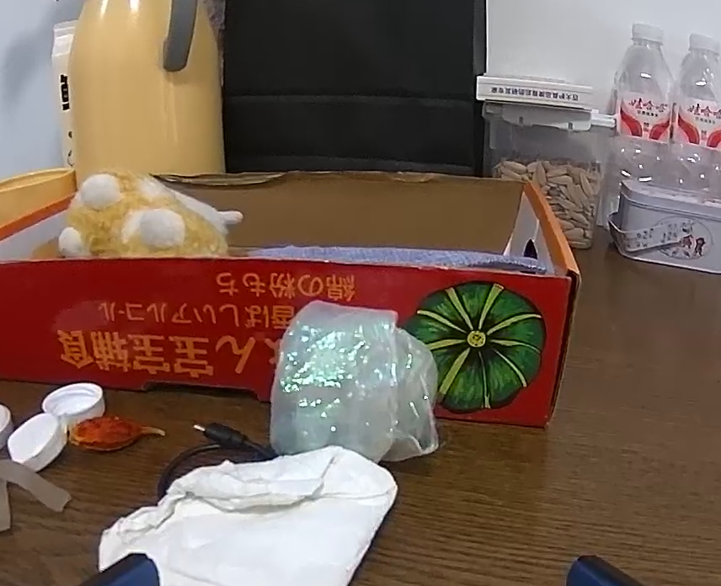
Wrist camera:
Taking the point at <558, 185> as the closer one, how much farther is the point at <258, 124>? [meters] Round it.
0.08

Taking the point at <524, 572> as the closer one, how much farther is the point at <40, 159>? [meters] Round it.
0.66

Taking the point at <138, 572> as the closer one, how much farther is the point at <192, 556>? [meters] Round it.
0.06

Camera distance of the point at <361, 541>? [meters] Round it.
0.18

